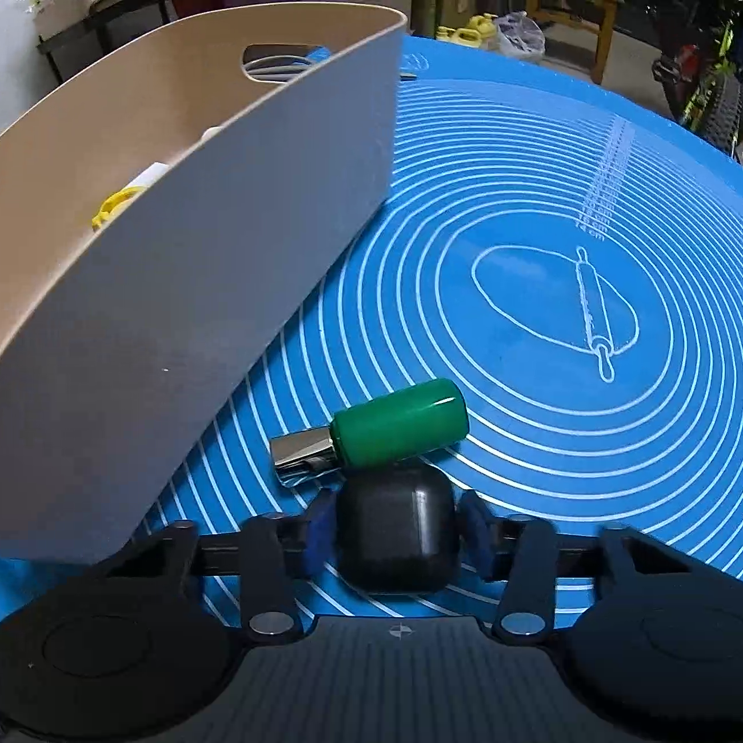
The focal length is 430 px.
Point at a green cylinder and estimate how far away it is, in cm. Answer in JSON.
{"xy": [403, 423], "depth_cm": 15.9}
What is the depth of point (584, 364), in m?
0.195
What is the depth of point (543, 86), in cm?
32.7
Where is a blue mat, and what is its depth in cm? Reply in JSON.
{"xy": [632, 458], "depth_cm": 17.5}
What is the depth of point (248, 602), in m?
0.062
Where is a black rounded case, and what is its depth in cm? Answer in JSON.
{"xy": [398, 538], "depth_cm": 12.6}
